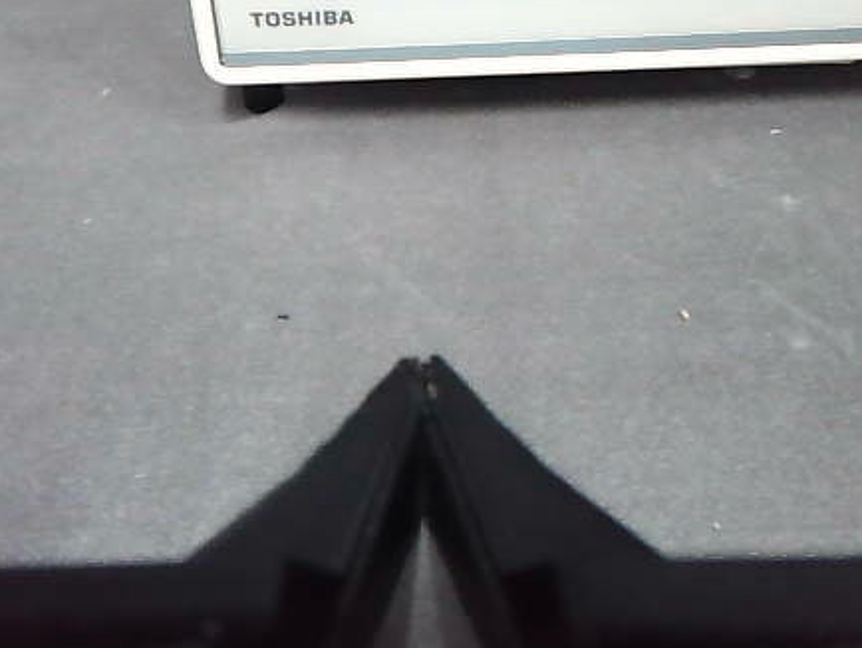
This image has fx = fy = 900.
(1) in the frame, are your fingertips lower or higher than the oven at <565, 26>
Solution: lower
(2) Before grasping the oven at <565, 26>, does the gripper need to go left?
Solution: no
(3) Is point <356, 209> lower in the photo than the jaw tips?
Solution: no
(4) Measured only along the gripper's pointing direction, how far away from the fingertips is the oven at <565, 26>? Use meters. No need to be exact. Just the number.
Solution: 0.27
